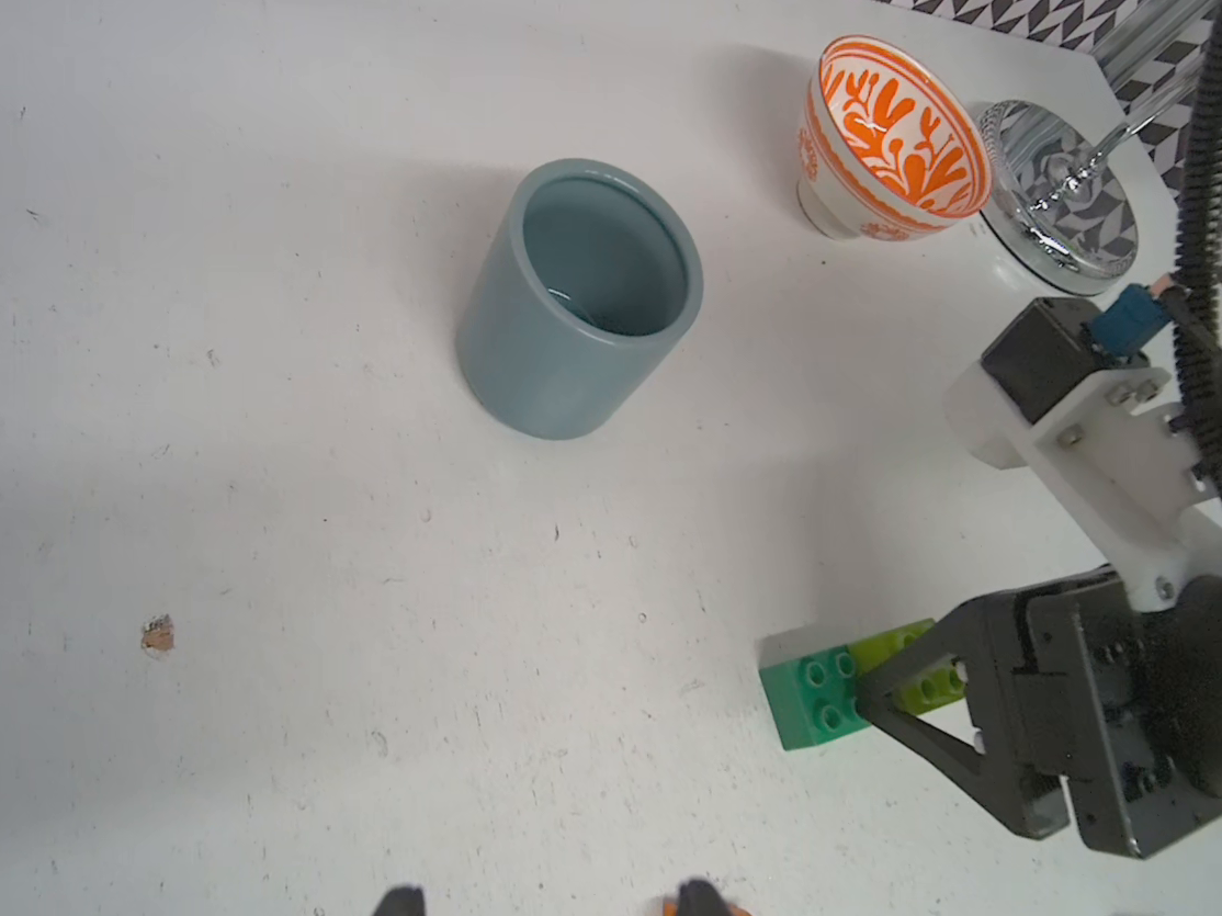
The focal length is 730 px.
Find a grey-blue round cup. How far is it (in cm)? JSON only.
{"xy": [592, 281], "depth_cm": 30.9}
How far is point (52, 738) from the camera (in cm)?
21.6
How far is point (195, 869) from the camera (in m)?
0.217
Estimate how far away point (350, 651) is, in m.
0.254
